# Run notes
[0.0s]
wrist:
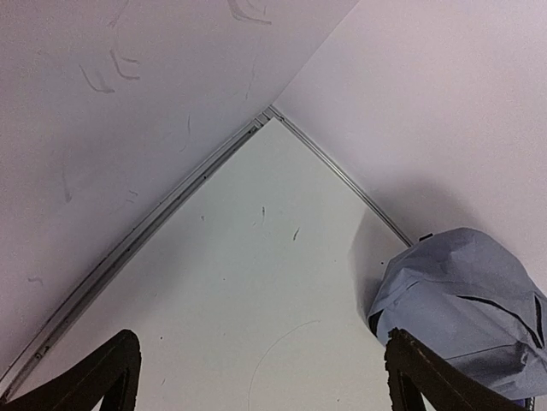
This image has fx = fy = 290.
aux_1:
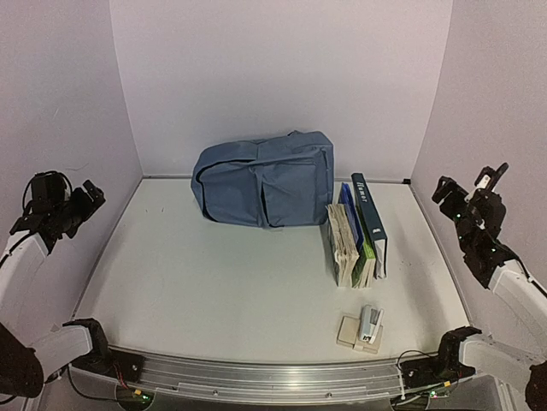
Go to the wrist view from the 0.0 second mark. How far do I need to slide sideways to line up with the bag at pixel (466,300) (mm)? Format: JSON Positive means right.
{"right_mm": 257}

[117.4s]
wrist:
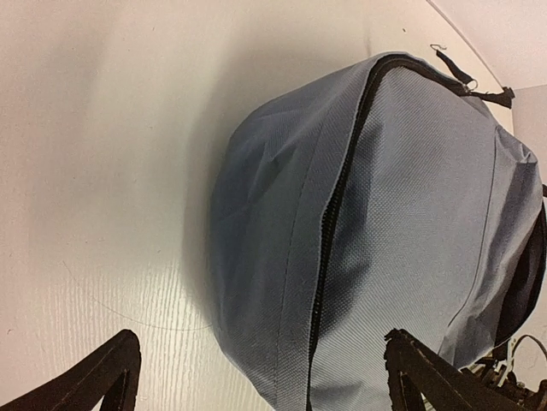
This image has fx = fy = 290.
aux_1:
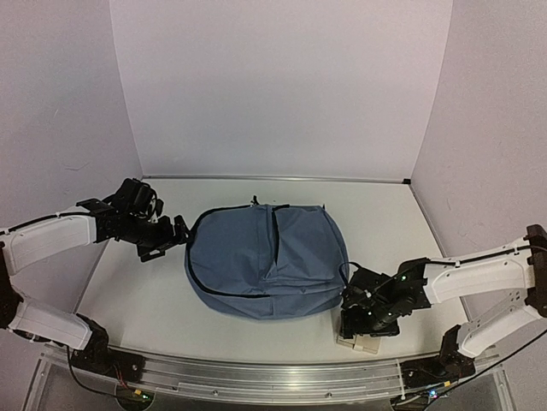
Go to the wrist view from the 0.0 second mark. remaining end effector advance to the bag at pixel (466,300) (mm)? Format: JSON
{"estimate_mm": 153}

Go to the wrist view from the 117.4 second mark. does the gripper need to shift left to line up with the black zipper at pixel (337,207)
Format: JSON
{"estimate": false}

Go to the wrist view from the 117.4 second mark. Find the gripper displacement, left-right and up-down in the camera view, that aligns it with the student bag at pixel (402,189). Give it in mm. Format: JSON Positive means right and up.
{"right_mm": 61, "up_mm": 39}

